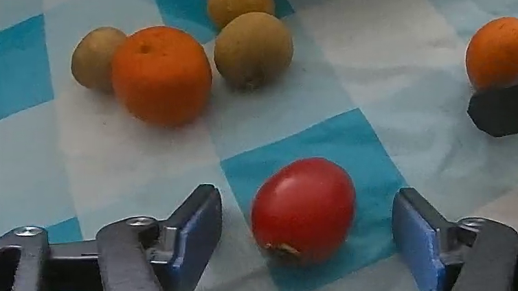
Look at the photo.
Pushing it toward the image centre, which direction does the orange fruit @ (161, 73) go: right or left?
Right
To get the orange fruit @ (161, 73) centred in the shot as soon as possible, should the camera turn right or left?
Left
